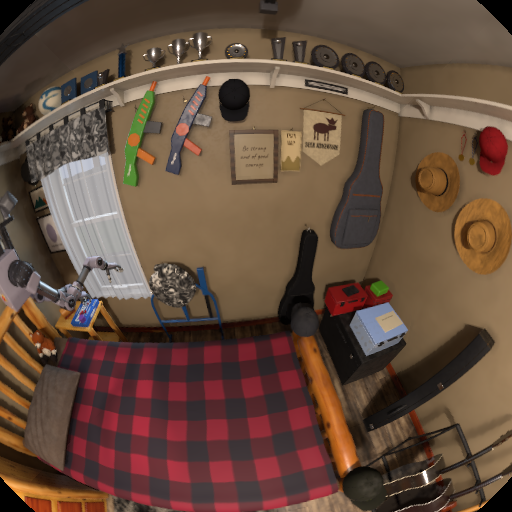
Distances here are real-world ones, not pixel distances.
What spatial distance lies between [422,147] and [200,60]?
145.5cm

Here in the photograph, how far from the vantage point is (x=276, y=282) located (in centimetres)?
172.6

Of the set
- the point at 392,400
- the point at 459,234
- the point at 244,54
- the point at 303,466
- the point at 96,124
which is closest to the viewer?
the point at 303,466

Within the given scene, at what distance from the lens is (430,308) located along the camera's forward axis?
1.03 meters

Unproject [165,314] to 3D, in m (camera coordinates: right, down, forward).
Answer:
(-0.863, 0.558, 1.759)

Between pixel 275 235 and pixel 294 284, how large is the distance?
1.457 ft

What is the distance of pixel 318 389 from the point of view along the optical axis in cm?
87.1

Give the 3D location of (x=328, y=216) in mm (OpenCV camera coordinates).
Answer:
(542, -295, 1439)

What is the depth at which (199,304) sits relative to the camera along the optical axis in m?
1.74

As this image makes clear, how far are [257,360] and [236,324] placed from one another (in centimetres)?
94.9

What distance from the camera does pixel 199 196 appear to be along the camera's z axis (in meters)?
1.22

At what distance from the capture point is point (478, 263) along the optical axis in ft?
2.11

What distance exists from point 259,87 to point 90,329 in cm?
203.7

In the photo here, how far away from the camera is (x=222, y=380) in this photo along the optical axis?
928 mm

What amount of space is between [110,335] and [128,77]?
6.978 ft

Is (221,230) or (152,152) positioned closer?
(152,152)

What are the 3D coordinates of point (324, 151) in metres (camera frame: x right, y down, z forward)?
(0.443, -0.677, 1.150)

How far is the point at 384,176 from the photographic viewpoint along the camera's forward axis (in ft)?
4.27

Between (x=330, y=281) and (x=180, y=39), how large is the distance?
215.7 centimetres

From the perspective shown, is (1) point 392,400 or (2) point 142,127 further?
(1) point 392,400

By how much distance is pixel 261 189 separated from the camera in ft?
4.12

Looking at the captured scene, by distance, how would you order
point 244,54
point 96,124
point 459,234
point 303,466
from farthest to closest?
1. point 459,234
2. point 96,124
3. point 244,54
4. point 303,466

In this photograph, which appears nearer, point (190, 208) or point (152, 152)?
point (152, 152)
